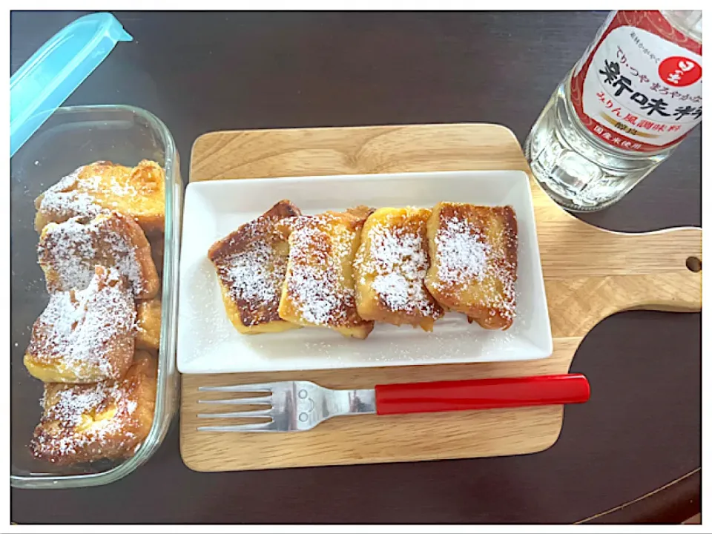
How far does the camera sit from the glass food container?
[A] 10.0 inches
[B] 17.6 inches
B

How far does the camera sit from the fork?
[A] 11.6 inches
[B] 16.4 inches
[C] 23.4 inches
B

How far does the camera sit from the french toast slice at (255, 271)?
[A] 16.8 inches
[B] 10.5 inches
A

How far does the camera sit from the clear plastic bottle?
[A] 21.8 inches
[B] 15.4 inches
B

How far does the camera sit from the white rectangular plate?
[A] 2.7 inches
[B] 16.7 inches
[C] 9.1 inches
[D] 4.9 inches
B

How far does the camera sit from the blue plastic lid?
[A] 9.9 inches
[B] 17.4 inches
B

Longest side of the french toast slice at (255, 271) — how long?
[A] 1.1 inches
[B] 2.4 inches
[C] 3.4 inches
[D] 1.6 inches
B

Actual length of the white rectangular plate, please.
[A] 6.7 inches
[B] 20.3 inches
[C] 3.9 inches
[D] 11.7 inches
A

